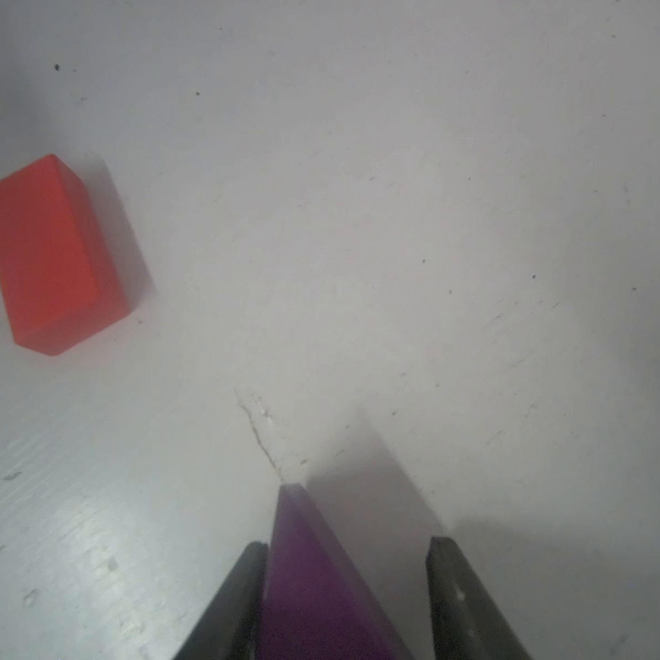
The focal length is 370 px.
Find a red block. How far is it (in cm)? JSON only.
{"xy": [61, 290], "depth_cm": 11.0}
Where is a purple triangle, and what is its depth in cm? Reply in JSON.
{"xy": [307, 599], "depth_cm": 7.5}
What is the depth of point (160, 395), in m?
0.114
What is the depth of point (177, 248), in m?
0.128
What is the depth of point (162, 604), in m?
0.098
